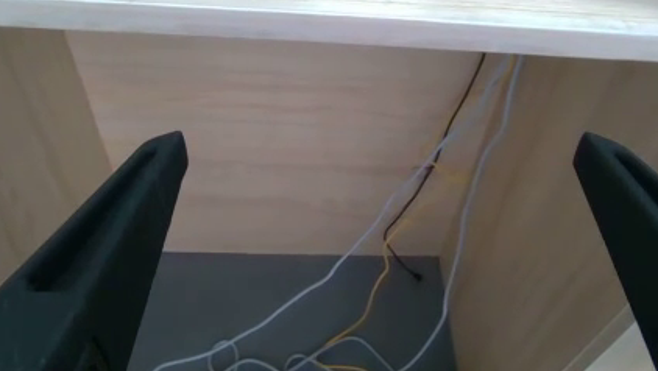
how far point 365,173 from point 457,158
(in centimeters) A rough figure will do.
19cm

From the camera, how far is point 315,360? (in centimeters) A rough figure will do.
112cm

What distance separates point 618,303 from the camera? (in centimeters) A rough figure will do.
57cm

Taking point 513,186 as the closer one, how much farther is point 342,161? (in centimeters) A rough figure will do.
19cm

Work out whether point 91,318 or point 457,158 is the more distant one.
Point 457,158

